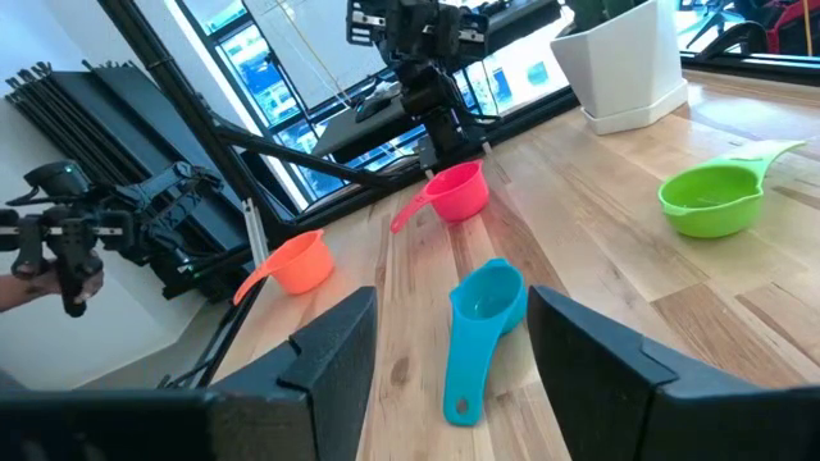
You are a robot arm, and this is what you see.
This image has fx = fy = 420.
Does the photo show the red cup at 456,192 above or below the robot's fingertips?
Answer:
above
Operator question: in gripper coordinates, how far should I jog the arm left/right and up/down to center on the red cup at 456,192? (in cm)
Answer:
right: 3.5 cm, then down: 7.6 cm
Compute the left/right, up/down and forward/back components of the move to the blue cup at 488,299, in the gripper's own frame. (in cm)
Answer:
right: 4.8 cm, then down: 12.1 cm, then forward: 21.4 cm
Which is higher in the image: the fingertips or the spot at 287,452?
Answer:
the fingertips
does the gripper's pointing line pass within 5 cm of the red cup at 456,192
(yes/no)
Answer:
no
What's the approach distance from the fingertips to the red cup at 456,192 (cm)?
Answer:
39.1 cm
